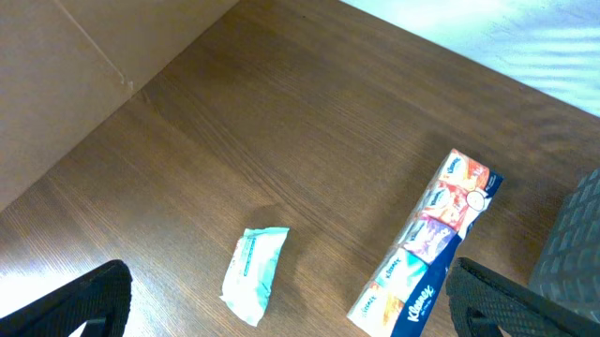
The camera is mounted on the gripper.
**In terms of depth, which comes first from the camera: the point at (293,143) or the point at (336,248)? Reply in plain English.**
The nearer one is the point at (336,248).

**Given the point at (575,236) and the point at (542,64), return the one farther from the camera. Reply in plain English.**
The point at (542,64) is more distant.

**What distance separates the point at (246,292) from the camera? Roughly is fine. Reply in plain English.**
The depth is 38 centimetres.

